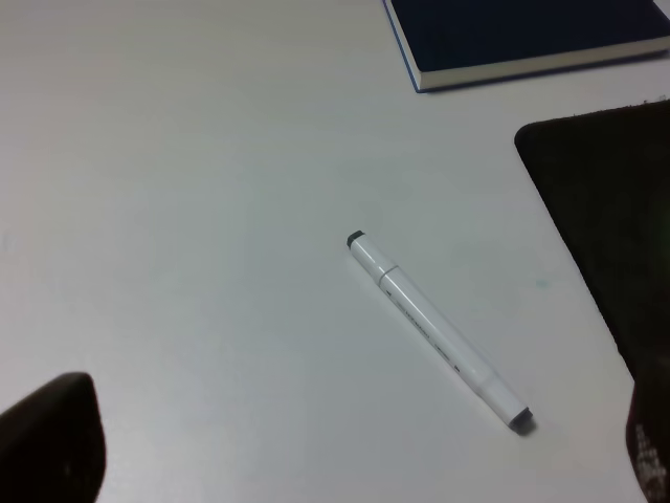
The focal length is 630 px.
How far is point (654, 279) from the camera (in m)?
0.406
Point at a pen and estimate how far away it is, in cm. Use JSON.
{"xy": [440, 331], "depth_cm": 38.9}
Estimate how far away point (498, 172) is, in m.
0.459
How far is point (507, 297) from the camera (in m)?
0.405
